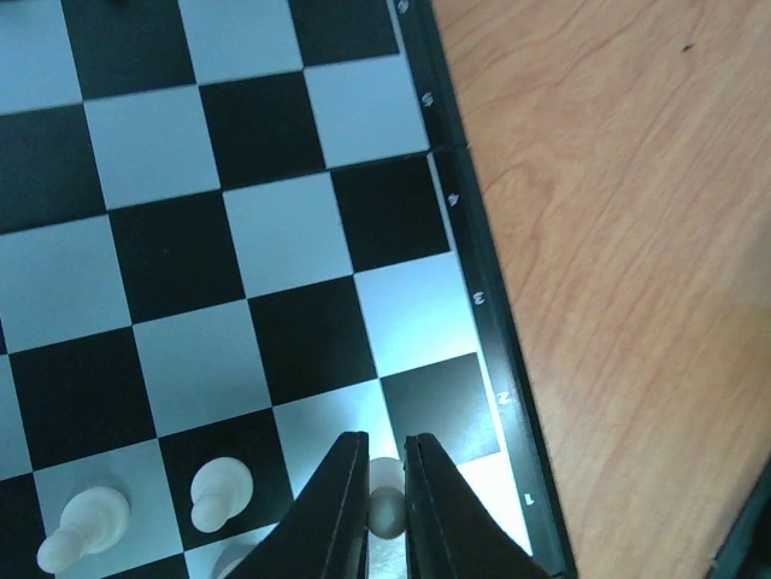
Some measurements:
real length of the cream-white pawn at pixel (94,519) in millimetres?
22mm
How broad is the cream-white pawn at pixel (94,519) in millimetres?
15mm
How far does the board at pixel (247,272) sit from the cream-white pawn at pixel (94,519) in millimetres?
73mm
